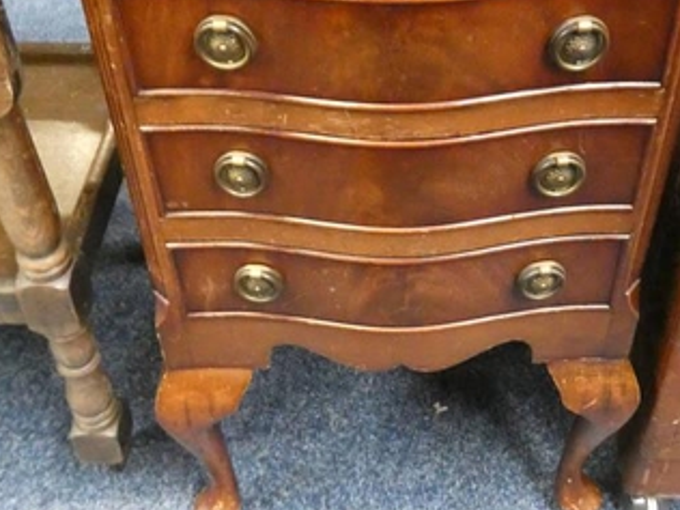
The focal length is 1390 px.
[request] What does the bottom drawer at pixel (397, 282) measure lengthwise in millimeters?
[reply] 341 mm
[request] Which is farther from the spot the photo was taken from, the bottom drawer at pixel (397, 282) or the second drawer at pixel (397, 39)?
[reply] The bottom drawer
